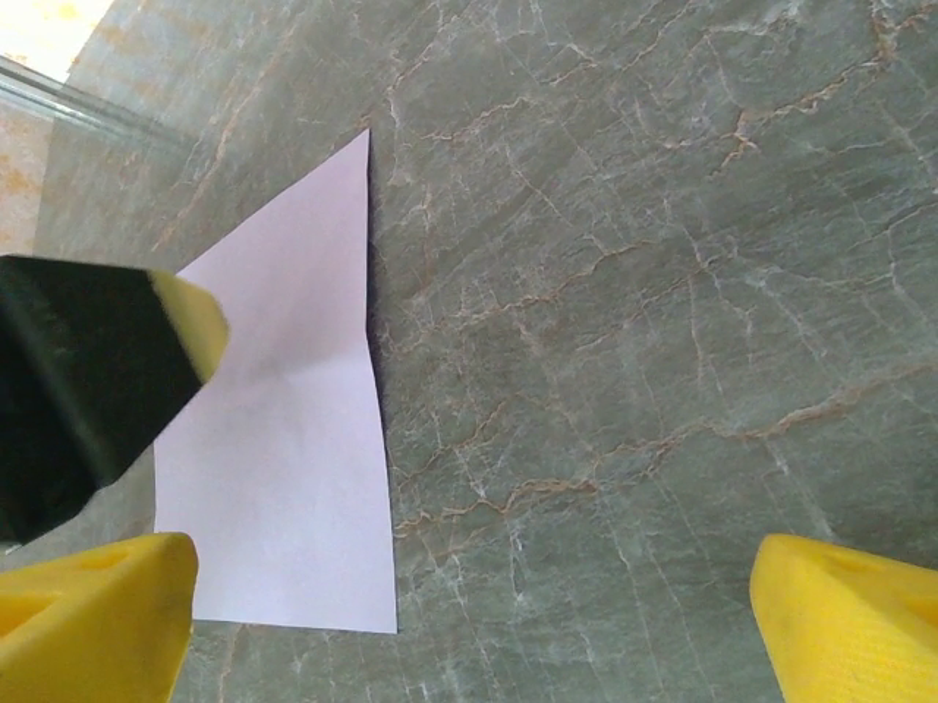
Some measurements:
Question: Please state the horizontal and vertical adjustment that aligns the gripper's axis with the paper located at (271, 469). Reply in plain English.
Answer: Move the gripper 8.8 cm to the left and 8.3 cm down.

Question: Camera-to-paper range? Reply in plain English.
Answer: 24.7 cm, roughly.

